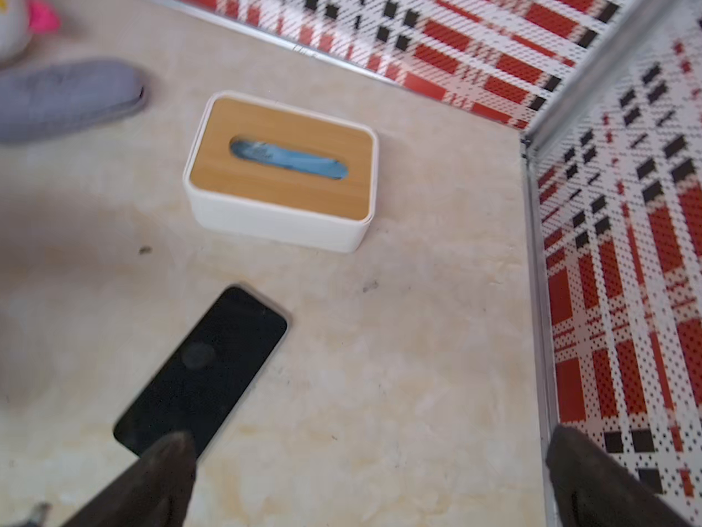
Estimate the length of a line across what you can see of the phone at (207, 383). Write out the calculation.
Actual size ≈ 6.9 cm
Edge pixels: (171, 356), (235, 404)
Apparent size = √((235 − 171)² + (404 − 356)²) = 80 px
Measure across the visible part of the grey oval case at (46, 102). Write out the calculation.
Actual size ≈ 6.5 cm
Edge pixels: (41, 68), (52, 135)
Apparent size = √((52 − 41)² + (135 − 68)²) = 68 px
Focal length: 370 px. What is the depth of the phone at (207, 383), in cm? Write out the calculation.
Depth = focal length × actual size / apparent size = 370 × 6.9 / 80 = 31.9 cm
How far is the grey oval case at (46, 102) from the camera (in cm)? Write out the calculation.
Depth = focal length × actual size / apparent size = 370 × 6.5 / 68 = 35.4 cm
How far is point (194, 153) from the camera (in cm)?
35.4
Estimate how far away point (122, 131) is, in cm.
41.0
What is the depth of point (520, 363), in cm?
41.7
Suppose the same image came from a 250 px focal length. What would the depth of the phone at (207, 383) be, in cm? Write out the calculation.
Depth = focal length × actual size / apparent size = 250 × 6.9 / 80 = 21.6 cm
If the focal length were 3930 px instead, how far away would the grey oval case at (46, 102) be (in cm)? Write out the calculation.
Depth = focal length × actual size / apparent size = 3930 × 6.5 / 68 = 375.7 cm
